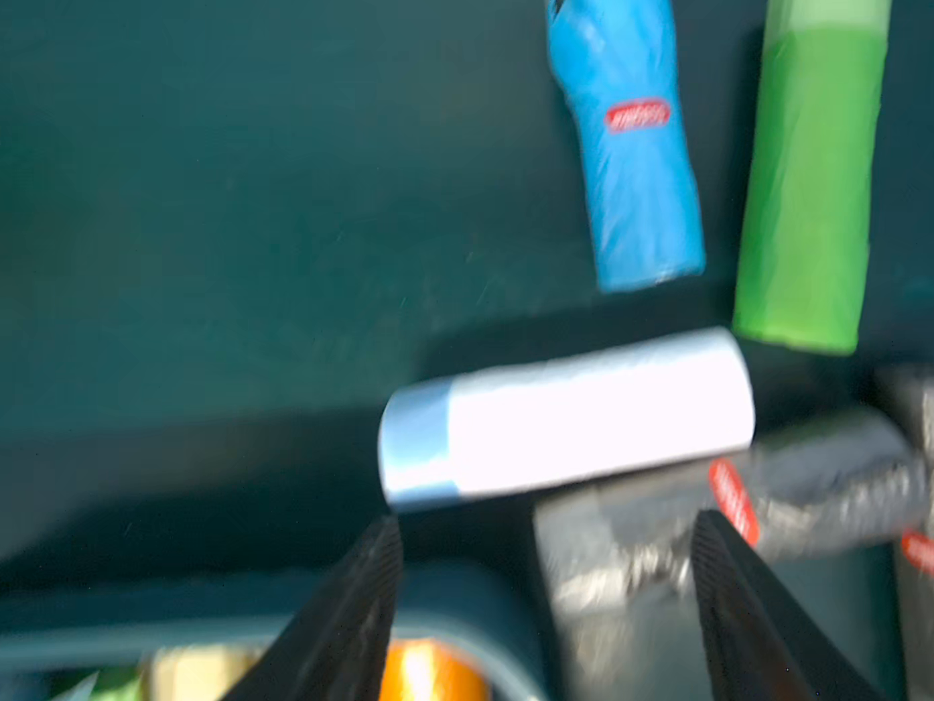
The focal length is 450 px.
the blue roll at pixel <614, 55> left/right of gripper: Right.
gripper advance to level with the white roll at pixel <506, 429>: 0.08 m.
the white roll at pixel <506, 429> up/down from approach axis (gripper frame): 0.04 m down.
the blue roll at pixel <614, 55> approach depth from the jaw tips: 0.14 m.
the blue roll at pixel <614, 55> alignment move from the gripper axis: 0.03 m right / 0.09 m up.
